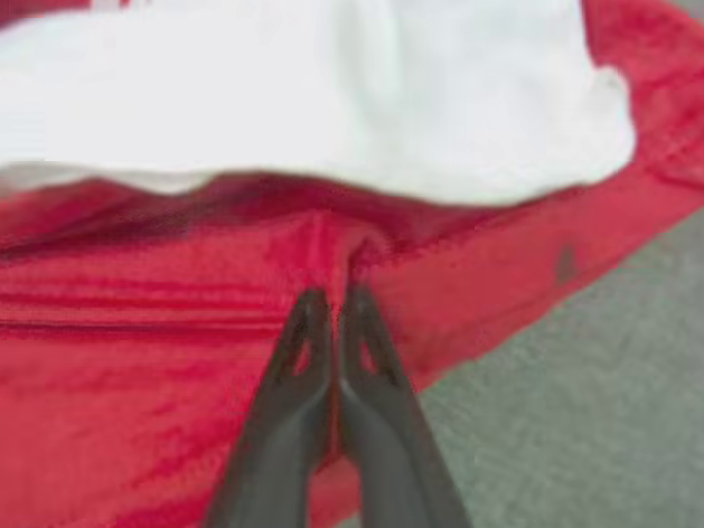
Could you estimate how far pixel (396, 460) is from the camera?
About 0.068 meters.
Please report the distance between the lens and pixel (206, 395).
About 0.107 meters.
How far does the camera sit from pixel (437, 356)?
About 0.115 meters.
If I'm looking through this camera, how far away is pixel (71, 338)?
About 0.105 meters.
depth from camera for pixel (113, 313)
About 0.106 meters.
Quick one: depth of pixel (663, 171)?
About 0.118 meters.
